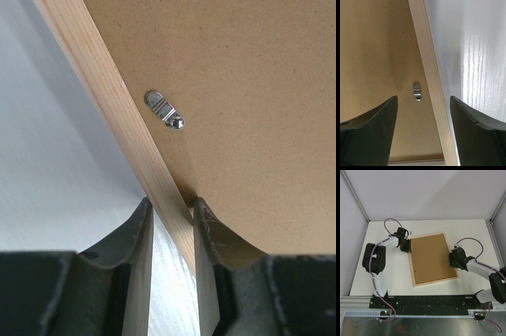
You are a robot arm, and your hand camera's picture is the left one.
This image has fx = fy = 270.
From this vantage point, how far off is the small metal turn clip at pixel [164, 111]?
[A] 9.4 inches
[B] 30.8 inches
[C] 17.0 inches
[D] 5.2 inches
[D]
The small metal turn clip at pixel [164, 111] length?
[A] 0.4 inches
[B] 0.2 inches
[C] 0.1 inches
[D] 1.0 inches
[D]
